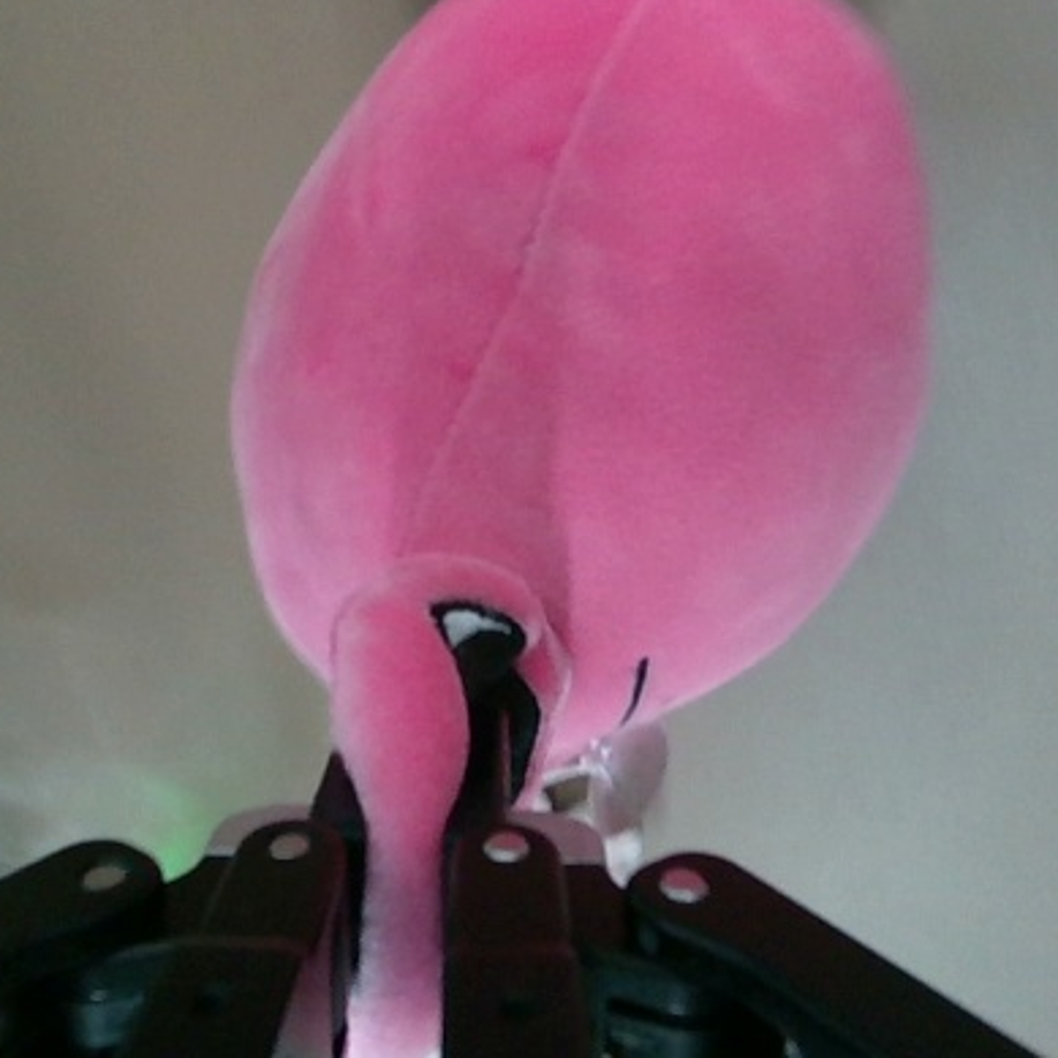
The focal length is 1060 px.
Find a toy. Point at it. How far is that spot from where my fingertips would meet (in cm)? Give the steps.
Where the fingertips would meet: at (423, 815), depth ≈ 16.4 cm
Toy: at (618, 297), depth ≈ 17.2 cm
Forward = object depth − fingertip depth = 17.2 − 16.4 = 0.8 cm
Right of the fingertips ≈ 3.1 cm
Down from the fingertips ≈ -8.2 cm
Distance = √(forward² + right² + down²) = √(0.8² + 3.1² + (-8.2)²) = 8.8 cm
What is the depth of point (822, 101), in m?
0.191
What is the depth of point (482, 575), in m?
0.150
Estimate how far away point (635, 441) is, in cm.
16.8
